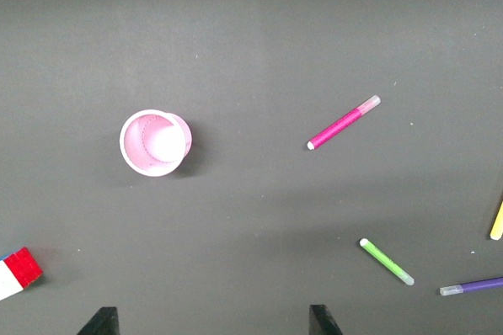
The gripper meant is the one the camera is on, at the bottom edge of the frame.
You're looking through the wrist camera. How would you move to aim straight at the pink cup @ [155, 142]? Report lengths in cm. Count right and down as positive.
-12.3, -13.0

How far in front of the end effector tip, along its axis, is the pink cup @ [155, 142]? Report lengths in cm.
38.4

